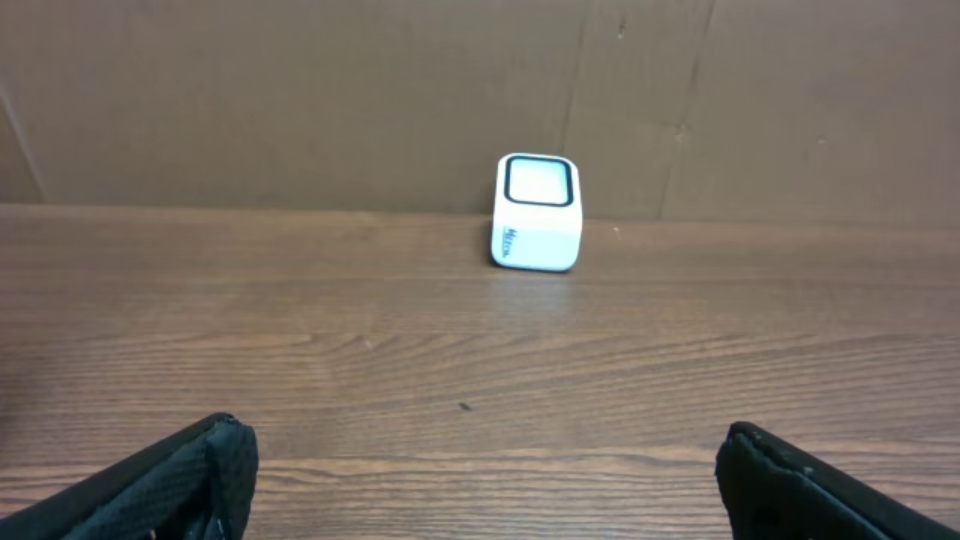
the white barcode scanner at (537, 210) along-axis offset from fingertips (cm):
40.0
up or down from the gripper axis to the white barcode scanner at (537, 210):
down
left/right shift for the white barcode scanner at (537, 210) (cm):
right 5.6
